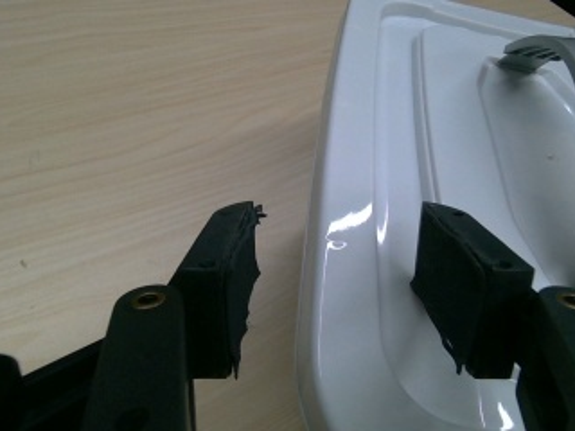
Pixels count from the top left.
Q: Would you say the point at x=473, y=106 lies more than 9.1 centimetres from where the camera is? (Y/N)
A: Y
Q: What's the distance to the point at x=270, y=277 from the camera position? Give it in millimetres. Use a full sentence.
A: The camera is separated from the point at x=270, y=277 by 248 millimetres.
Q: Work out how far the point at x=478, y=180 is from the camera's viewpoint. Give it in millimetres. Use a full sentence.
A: The depth of the point at x=478, y=180 is 163 millimetres.
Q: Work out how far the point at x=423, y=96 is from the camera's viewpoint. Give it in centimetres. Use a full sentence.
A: The distance between the lens and the point at x=423, y=96 is 18.2 centimetres.
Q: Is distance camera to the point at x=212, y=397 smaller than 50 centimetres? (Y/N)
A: Y
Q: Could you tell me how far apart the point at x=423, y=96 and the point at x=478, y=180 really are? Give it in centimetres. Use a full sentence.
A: The vector from the point at x=423, y=96 to the point at x=478, y=180 has a length of 4.9 centimetres.
